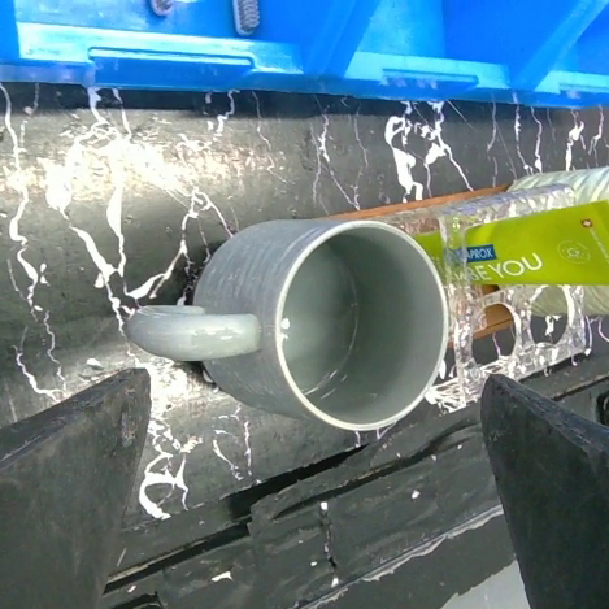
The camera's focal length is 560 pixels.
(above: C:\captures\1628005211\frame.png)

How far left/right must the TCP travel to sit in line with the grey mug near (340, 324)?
Right 1.3 centimeters
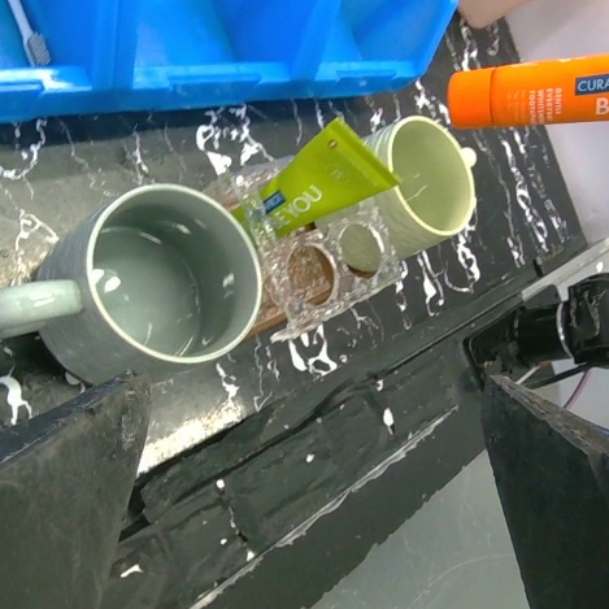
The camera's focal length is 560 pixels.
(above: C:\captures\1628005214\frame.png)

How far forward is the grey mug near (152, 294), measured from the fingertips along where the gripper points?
~15.0 centimeters
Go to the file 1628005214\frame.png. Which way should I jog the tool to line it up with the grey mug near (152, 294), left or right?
Left
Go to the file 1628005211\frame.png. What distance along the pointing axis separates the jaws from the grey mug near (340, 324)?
~12.1 centimeters
